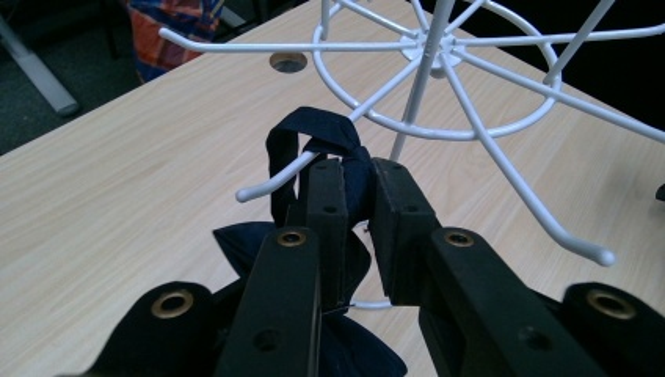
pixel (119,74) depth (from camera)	125 centimetres.
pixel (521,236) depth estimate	33 centimetres.
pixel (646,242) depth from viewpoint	34 centimetres.
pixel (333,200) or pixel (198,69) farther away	Pixel (198,69).
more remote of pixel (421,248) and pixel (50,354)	Pixel (50,354).
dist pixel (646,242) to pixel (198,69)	53 centimetres.
